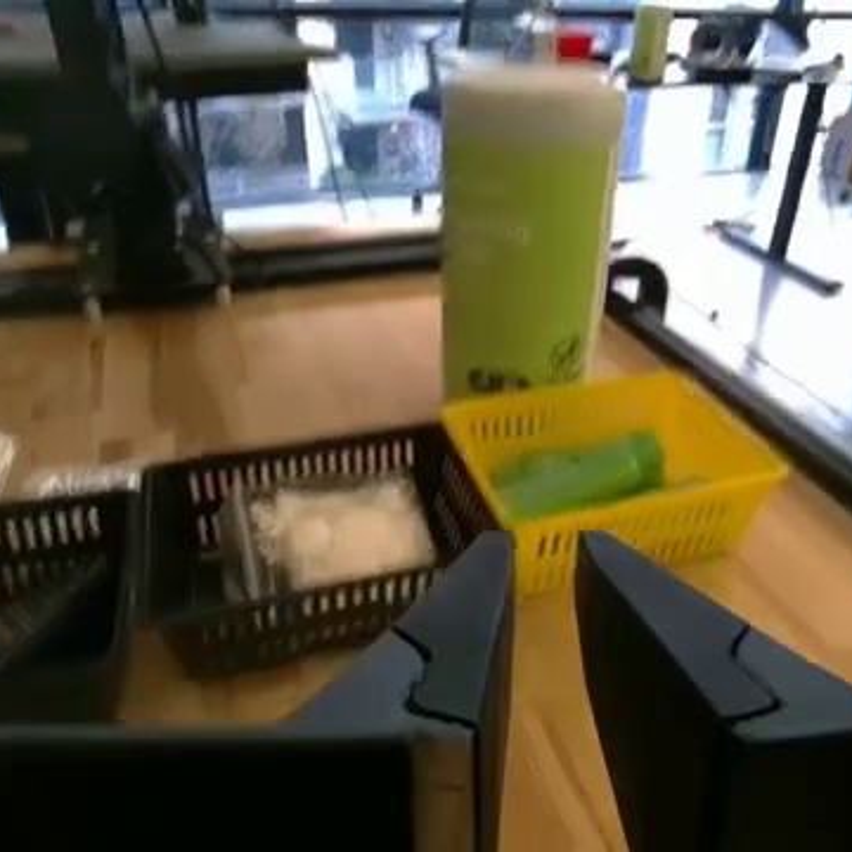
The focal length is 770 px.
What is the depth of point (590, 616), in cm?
9.4
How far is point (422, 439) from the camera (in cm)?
41.1
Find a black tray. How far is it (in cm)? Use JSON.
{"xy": [233, 637], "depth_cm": 31.0}
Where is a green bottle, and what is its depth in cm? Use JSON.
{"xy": [611, 472], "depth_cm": 39.2}
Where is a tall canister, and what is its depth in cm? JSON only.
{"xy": [531, 114], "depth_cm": 40.3}
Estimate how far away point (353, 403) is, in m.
0.538
